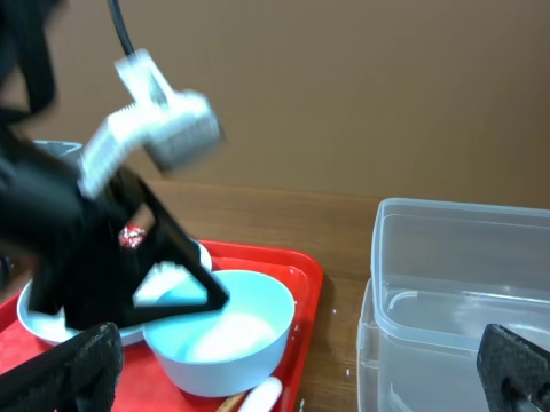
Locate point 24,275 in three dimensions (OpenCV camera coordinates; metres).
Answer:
(-0.291, 0.081, 0.452)

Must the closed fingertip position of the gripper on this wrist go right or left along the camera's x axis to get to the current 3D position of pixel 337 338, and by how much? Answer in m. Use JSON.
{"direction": "right", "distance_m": 0.052}

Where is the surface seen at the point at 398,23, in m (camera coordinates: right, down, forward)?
(0.171, -0.253, 0.501)

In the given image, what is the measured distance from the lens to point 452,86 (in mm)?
515

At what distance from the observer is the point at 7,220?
179mm

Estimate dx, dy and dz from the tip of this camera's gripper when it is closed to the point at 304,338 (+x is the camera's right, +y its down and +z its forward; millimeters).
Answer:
(20, 83, 234)

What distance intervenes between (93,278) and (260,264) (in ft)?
0.863

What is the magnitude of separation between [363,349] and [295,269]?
13.4 centimetres

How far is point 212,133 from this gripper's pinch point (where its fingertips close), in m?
0.151

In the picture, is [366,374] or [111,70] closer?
[366,374]

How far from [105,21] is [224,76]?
20.9cm

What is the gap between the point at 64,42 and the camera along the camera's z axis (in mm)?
642

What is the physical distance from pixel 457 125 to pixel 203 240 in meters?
0.401

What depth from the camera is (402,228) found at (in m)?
0.360

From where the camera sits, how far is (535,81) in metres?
0.484

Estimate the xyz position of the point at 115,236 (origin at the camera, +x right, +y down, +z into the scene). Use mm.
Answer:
(-83, 16, 199)

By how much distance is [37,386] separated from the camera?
0.068 m

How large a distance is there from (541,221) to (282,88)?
1.309 ft

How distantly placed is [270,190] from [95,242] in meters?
0.464

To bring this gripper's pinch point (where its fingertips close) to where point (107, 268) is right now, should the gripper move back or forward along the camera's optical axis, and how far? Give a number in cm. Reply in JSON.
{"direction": "forward", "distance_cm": 10.1}

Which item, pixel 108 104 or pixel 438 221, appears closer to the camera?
pixel 438 221

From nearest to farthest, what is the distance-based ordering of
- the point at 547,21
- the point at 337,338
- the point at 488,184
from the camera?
the point at 337,338 < the point at 547,21 < the point at 488,184

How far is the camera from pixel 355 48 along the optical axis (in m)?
0.529

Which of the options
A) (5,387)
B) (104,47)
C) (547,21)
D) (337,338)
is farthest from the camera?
(104,47)

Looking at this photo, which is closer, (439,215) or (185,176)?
(439,215)

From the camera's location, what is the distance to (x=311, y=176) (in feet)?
2.067

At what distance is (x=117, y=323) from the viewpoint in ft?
0.666
